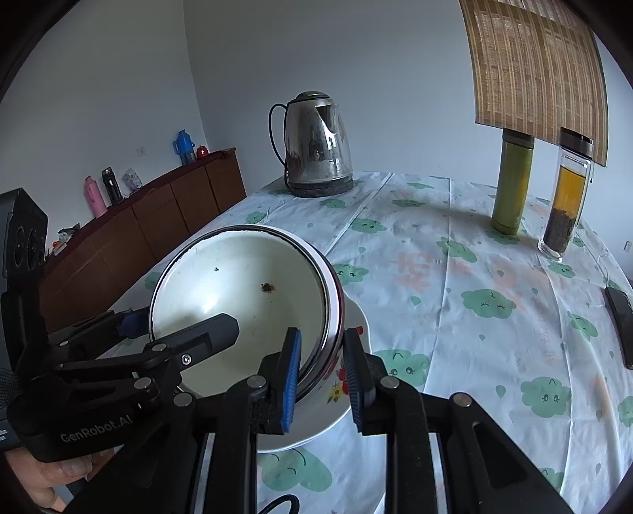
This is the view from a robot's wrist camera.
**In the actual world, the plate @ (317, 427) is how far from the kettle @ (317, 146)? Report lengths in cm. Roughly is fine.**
Close to 52 centimeters.

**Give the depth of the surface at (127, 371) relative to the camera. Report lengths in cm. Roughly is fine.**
Approximately 7 centimeters.

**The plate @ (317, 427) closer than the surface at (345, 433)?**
yes

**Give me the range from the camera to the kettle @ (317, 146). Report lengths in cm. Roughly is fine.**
The camera is 49 centimeters from the kettle @ (317, 146).

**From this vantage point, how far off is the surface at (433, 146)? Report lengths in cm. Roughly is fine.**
That's 137 centimeters.

